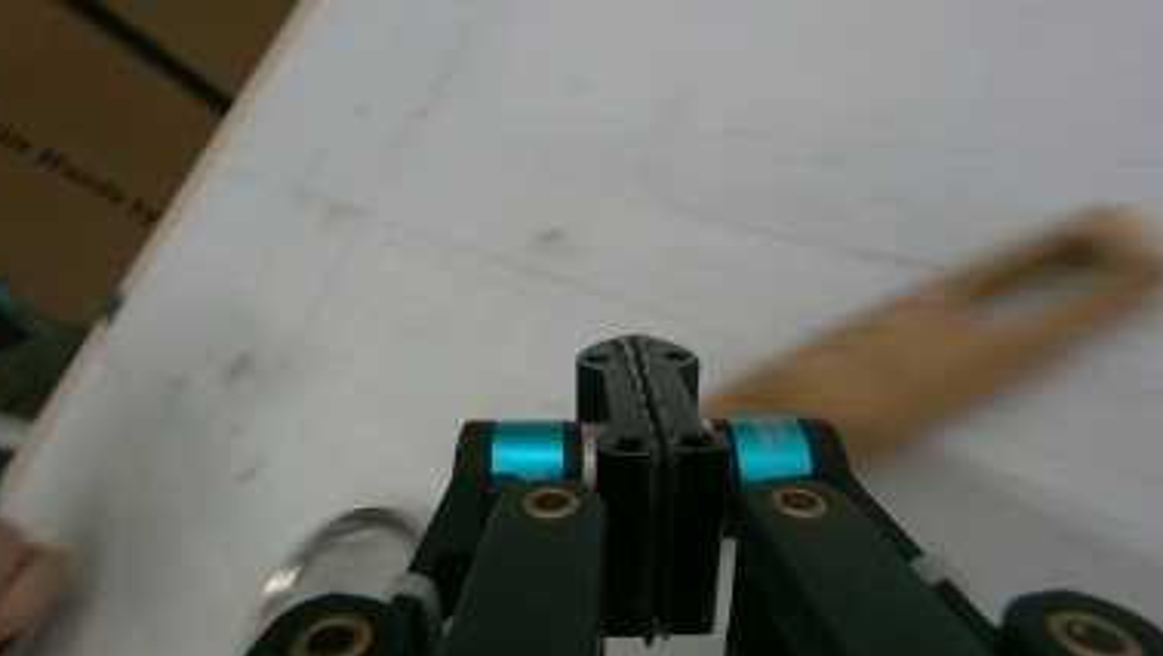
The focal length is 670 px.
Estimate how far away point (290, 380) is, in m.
0.247
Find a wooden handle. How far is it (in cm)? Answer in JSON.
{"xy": [930, 352], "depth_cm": 11.8}
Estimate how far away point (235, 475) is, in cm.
24.3
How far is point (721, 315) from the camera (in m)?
0.148
